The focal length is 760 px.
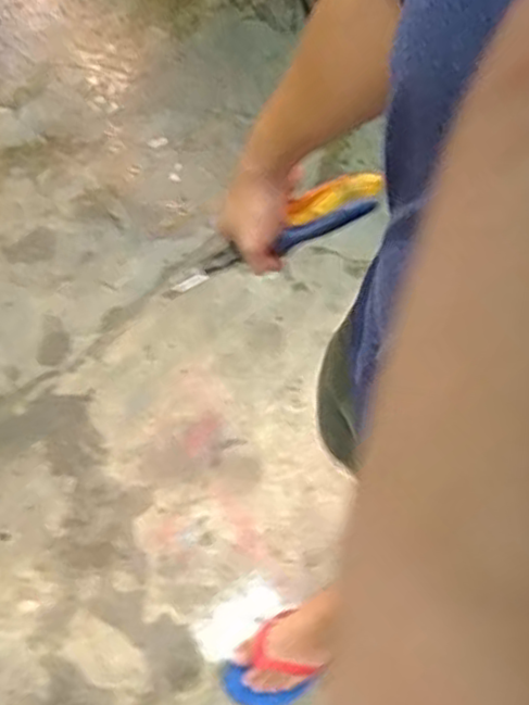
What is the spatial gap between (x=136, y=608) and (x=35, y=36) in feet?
5.14

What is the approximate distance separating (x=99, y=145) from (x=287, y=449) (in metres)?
0.93

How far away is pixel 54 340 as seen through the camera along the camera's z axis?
1.64 m

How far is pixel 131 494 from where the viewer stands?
1.49 meters

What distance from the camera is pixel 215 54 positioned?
6.760 feet

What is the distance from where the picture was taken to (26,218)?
179.2 cm

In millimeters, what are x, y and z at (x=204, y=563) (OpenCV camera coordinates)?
(-111, 391, 1420)

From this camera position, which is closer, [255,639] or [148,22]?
[255,639]

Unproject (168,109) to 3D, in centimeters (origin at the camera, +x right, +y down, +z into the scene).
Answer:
(-24.9, -63.3, 197.9)

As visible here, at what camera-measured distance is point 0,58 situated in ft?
6.66

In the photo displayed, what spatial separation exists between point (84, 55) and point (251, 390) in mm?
1093

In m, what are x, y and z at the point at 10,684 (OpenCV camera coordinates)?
(-0.445, 0.582, 1.332)

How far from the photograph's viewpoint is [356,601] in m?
1.30

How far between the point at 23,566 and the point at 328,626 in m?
0.58

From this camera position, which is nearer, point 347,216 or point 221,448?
point 347,216

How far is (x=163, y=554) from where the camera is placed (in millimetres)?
1432

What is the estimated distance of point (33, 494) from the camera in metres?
1.49

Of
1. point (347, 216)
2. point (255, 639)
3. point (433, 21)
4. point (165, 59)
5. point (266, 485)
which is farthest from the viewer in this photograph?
point (165, 59)

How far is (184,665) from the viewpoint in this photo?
1347 millimetres

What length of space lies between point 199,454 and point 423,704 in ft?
1.97

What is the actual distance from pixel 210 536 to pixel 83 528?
244 mm

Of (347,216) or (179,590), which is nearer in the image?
(347,216)

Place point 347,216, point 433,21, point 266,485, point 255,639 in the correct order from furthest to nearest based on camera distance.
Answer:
point 266,485 > point 255,639 > point 347,216 > point 433,21
